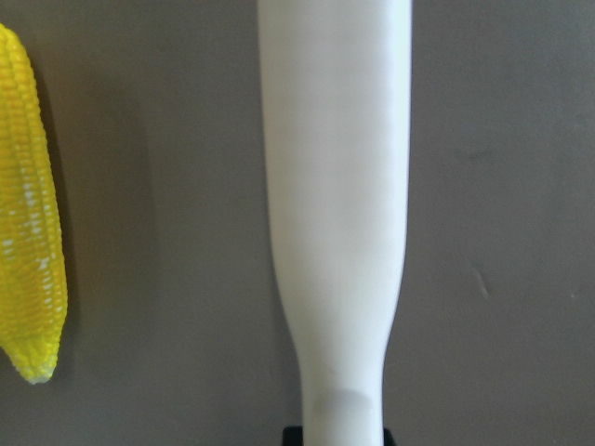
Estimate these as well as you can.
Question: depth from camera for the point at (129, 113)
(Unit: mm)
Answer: 224

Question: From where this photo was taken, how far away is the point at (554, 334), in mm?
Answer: 233

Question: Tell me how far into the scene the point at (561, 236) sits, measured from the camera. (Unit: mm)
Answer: 219

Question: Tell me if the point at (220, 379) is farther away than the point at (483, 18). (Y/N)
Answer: Y

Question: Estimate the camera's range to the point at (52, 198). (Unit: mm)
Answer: 223

